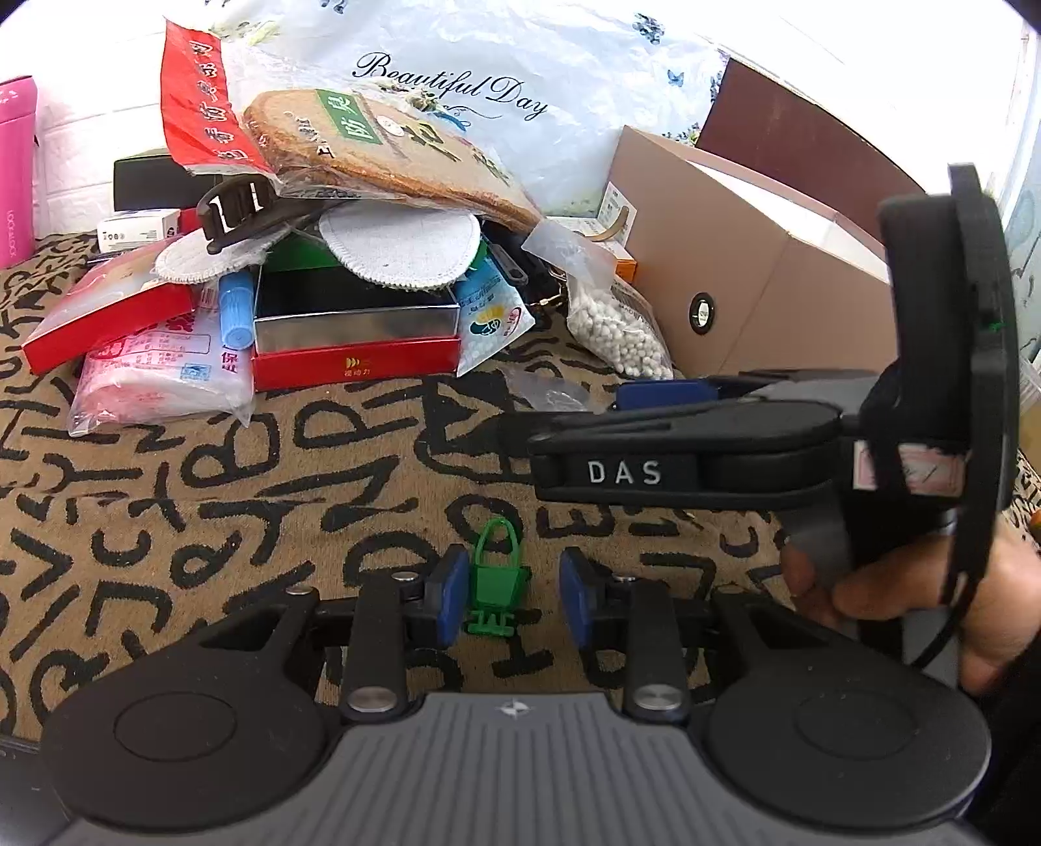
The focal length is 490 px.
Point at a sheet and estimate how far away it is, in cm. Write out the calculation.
Location: (550, 391)
Edges: (506, 385), (607, 406)
Size in pixels = sqrt((607 - 506)^2 + (406 - 385)^2) = 103 px
Real size ≈ 5.3 cm
Depth = focal length * real size / size in pixels = 490 * 5.3 / 103 = 25.2 cm
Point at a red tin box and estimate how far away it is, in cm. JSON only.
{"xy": [355, 342], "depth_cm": 20.9}
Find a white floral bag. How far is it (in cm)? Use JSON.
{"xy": [521, 85], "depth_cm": 33.8}
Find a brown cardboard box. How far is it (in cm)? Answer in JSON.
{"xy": [749, 274], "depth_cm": 22.7}
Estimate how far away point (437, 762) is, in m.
0.048
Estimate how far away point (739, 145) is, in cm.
39.5
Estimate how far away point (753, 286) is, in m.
0.225
